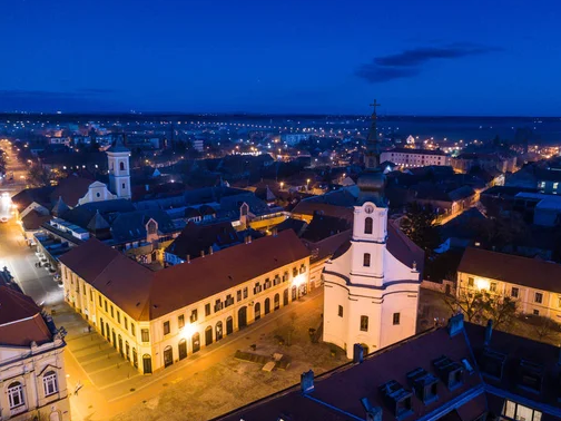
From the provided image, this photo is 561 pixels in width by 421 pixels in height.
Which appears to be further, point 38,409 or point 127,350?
point 127,350

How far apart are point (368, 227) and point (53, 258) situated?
4538cm

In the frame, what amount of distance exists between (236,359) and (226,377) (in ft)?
9.28

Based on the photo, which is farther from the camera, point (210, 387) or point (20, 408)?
point (210, 387)

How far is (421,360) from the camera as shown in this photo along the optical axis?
26230 millimetres

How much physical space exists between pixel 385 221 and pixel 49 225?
58.6 meters

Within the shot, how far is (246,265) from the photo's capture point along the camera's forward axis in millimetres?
48342

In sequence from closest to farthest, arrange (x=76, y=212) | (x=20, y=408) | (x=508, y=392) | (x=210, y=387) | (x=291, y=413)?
(x=291, y=413) → (x=508, y=392) → (x=20, y=408) → (x=210, y=387) → (x=76, y=212)

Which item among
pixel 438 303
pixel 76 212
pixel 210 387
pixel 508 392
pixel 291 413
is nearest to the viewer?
pixel 291 413

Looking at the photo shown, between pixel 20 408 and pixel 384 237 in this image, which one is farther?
pixel 384 237

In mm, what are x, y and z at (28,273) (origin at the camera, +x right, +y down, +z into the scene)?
(-34239, 8568, 63747)

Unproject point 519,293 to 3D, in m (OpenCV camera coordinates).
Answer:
(24.90, 8.66, 47.15)

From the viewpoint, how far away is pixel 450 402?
962 inches

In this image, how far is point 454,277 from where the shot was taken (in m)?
55.3

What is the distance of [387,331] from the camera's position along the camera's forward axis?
1615 inches

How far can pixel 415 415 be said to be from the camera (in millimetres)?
23241

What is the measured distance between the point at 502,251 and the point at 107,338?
49563mm

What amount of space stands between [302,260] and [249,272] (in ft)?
28.1

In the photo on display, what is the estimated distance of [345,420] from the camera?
2016cm

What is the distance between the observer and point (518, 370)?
25.8 m

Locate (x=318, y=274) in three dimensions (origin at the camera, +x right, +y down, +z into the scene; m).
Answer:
(4.89, 8.14, 58.28)

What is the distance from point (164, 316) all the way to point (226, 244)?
1869 cm

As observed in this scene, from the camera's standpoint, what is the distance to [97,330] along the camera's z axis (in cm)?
4692
